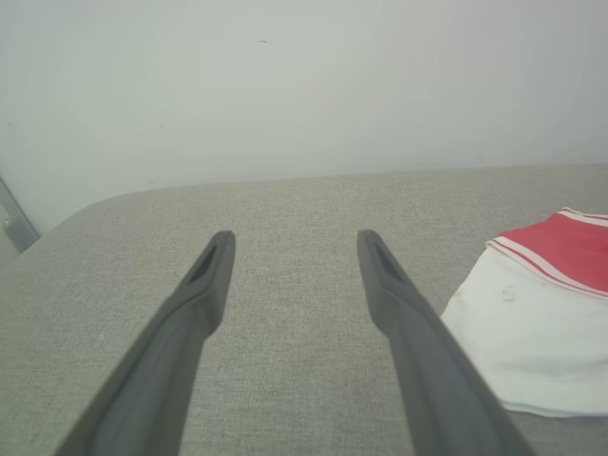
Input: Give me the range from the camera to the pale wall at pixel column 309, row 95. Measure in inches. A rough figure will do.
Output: It's 20 inches away.
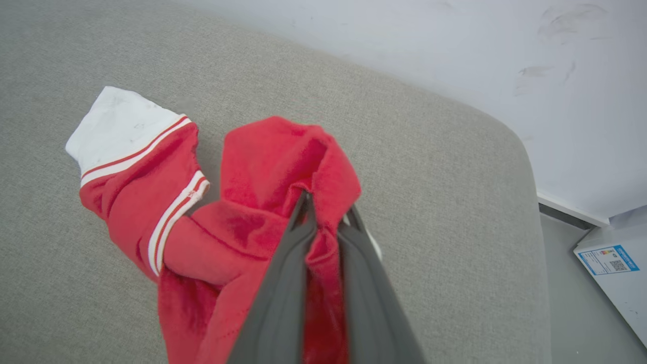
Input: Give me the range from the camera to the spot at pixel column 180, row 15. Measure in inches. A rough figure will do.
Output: It's 15 inches away.
